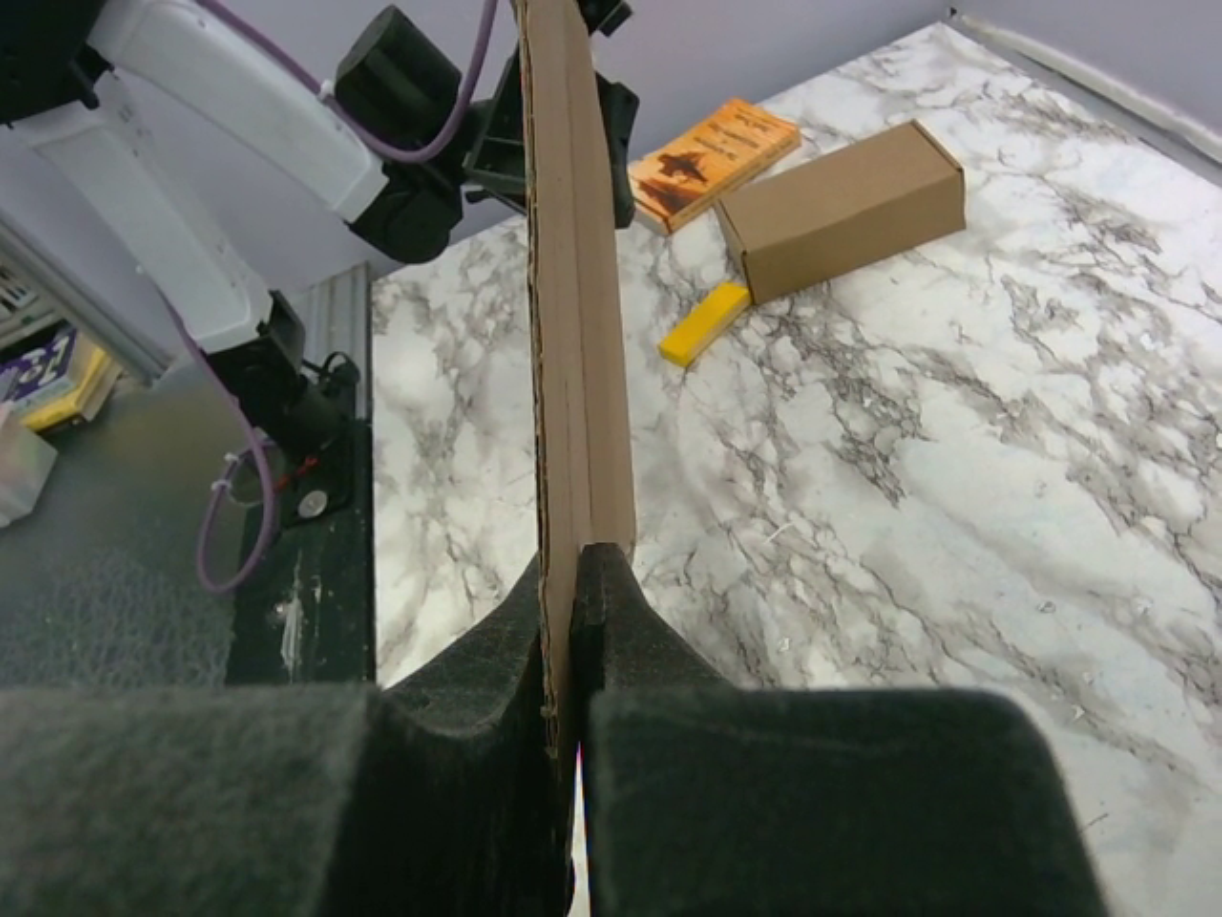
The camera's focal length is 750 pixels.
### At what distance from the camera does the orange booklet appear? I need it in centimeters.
76.5cm

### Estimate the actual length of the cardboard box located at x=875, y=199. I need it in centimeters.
18.5cm

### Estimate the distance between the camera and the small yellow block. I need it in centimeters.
62.9cm

